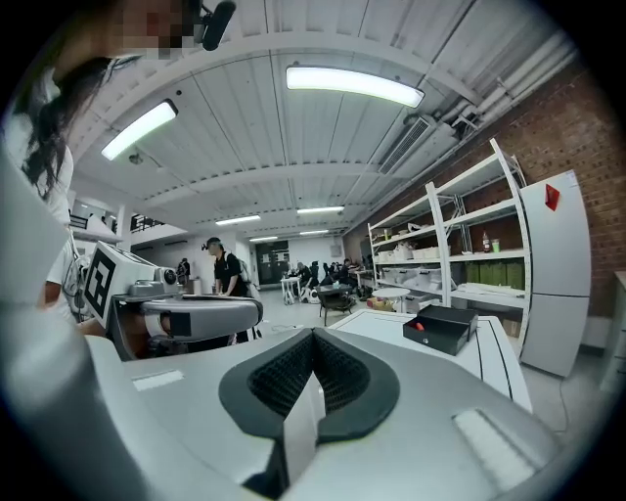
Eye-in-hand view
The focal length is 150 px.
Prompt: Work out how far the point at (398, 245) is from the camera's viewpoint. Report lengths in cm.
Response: I'd estimate 252.5 centimetres.

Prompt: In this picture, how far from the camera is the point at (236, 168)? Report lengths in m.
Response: 2.227 metres, roughly.

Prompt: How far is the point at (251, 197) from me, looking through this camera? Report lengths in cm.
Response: Close to 330.8 centimetres.

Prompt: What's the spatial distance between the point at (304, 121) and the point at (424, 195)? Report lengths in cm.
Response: I get 246.4 centimetres.

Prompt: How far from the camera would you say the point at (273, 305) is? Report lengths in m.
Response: About 4.175 metres.

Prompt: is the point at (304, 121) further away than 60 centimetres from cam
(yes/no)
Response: yes

